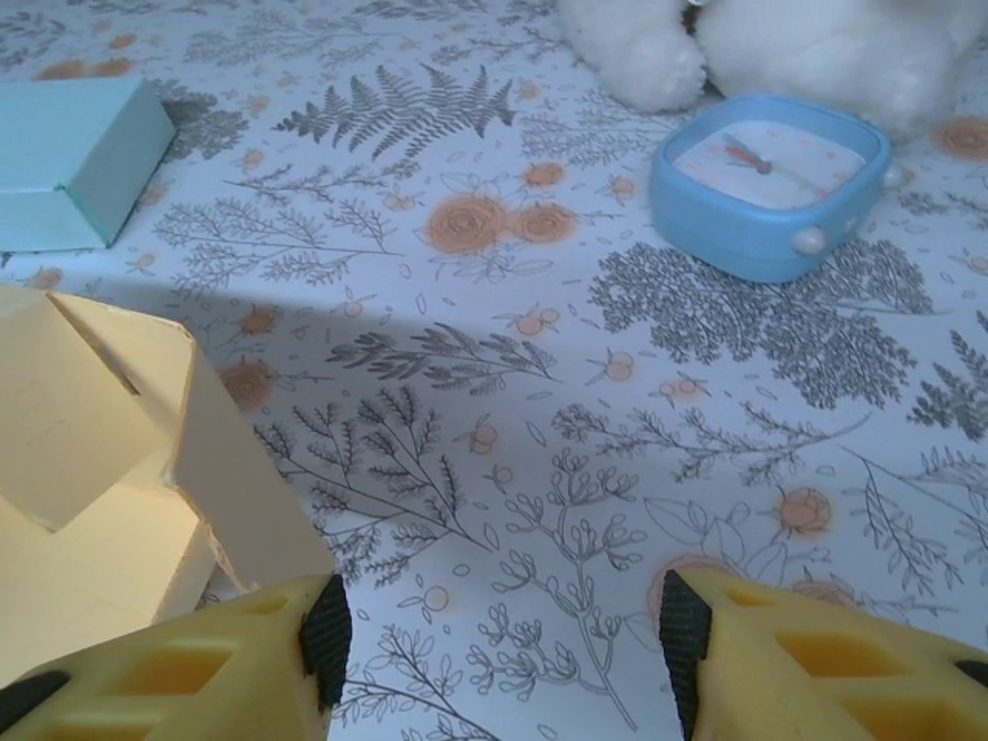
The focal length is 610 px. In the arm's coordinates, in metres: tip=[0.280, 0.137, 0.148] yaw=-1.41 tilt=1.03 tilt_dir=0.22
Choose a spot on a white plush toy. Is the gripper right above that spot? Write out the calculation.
White plush toy: pixel (880, 60)
Going straight down, the gripper lands at: (543, 693)
Gap right in the picture ≈ 0.169 m
Gap up in the picture ≈ 0.242 m
Picture right, in the arm's axes = (cos(yaw), sin(yaw)) = (cos(-1.41), sin(-1.41)) = (0.160, -0.987)
Picture up, in the arm's axes = (-sin(yaw), cos(yaw)) = (0.987, 0.160)
Move = gap right * picture right + gap up * picture up = 0.169 * (0.160, -0.987) + 0.242 * (0.987, 0.160) = (0.266, -0.128) m
New position = tip + move = (0.280, 0.137) + (0.266, -0.128) = (0.546, 0.009) m
Length of the move = sqrt(0.266^2 + (-0.128)^2) = 0.295 m
Lined up (within 0.02 m)? 0.295 >= 0.02, so no
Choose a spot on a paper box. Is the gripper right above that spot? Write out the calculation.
Paper box: pixel (125, 420)
Going straight down, the gripper lands at: (543, 693)
Gap right in the picture ≈ -0.102 m
Gap up in the picture ≈ 0.055 m
Picture right, in the arm's axes = (cos(yaw), sin(yaw)) = (cos(-1.41), sin(-1.41)) = (0.160, -0.987)
Picture up, in the arm's axes = (-sin(yaw), cos(yaw)) = (0.987, 0.160)
Move = gap right * picture right + gap up * picture up = -0.102 * (0.160, -0.987) + 0.055 * (0.987, 0.160) = (0.038, 0.109) m
New position = tip + move = (0.280, 0.137) + (0.038, 0.109) = (0.318, 0.246) m
Length of the move = sqrt(0.038^2 + 0.109^2) = 0.115 m
Lined up (within 0.02 m)? 0.115 >= 0.02, so no
